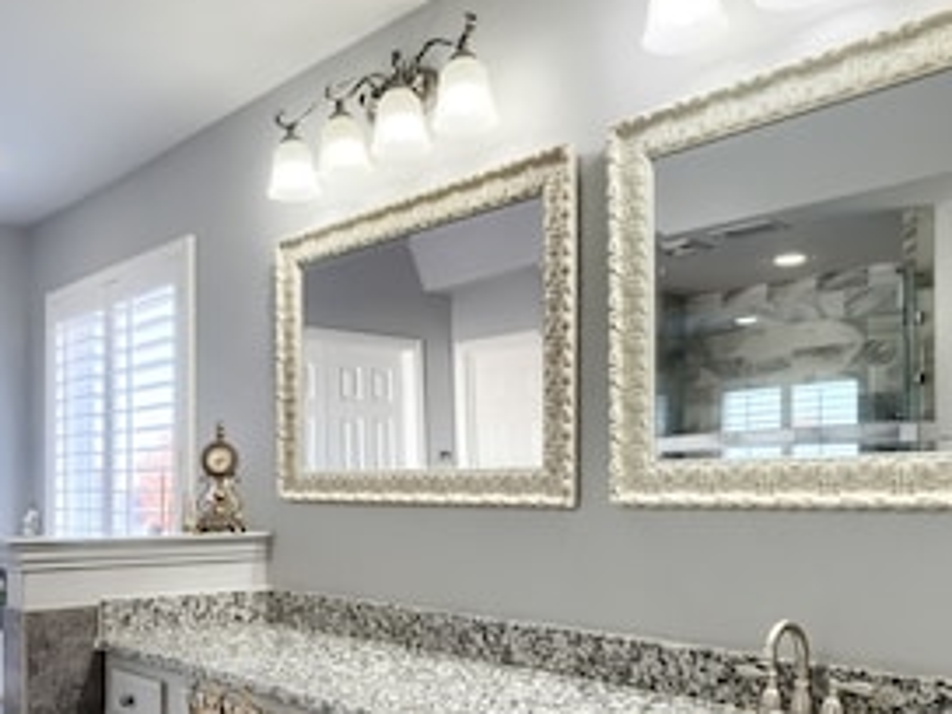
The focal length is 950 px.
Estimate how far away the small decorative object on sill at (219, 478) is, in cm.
300.4
